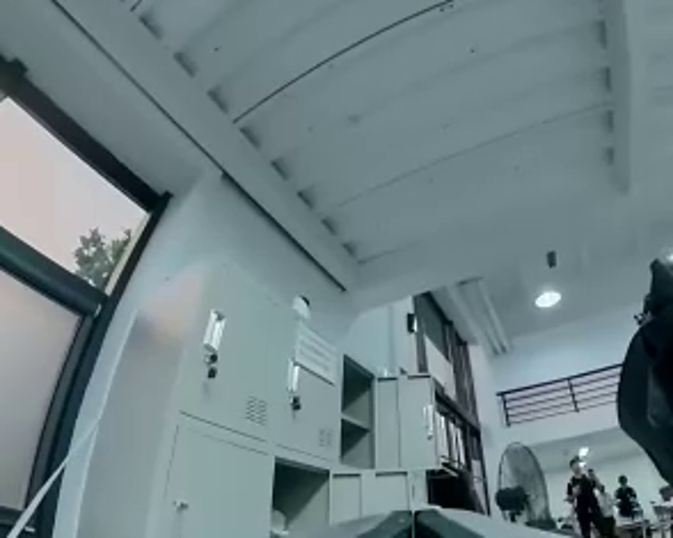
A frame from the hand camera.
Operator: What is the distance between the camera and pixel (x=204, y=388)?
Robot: ~769 millimetres
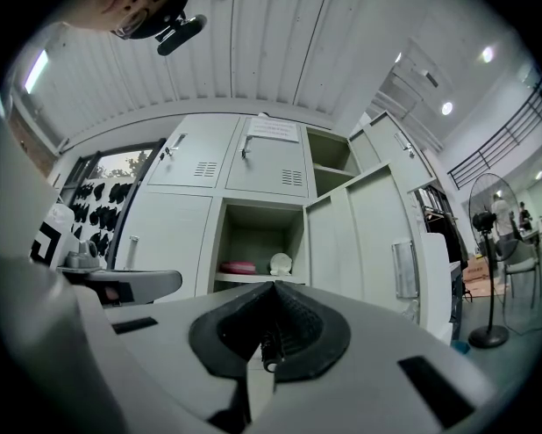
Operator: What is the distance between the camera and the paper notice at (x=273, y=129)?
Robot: ~522 millimetres
